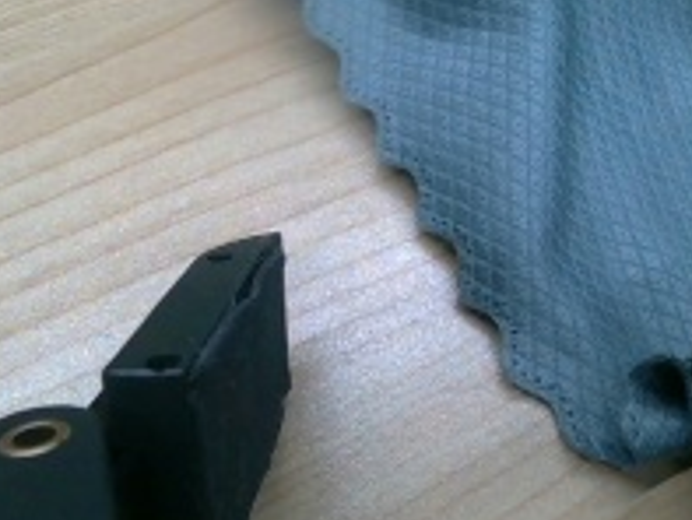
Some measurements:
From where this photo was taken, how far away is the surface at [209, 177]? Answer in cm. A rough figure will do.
Approximately 13 centimeters.

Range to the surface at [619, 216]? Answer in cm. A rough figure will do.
Around 10 centimeters.

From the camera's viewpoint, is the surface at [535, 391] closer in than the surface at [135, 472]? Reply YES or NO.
NO

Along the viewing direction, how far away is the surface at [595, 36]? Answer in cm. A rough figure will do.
I'd say 12 centimeters.

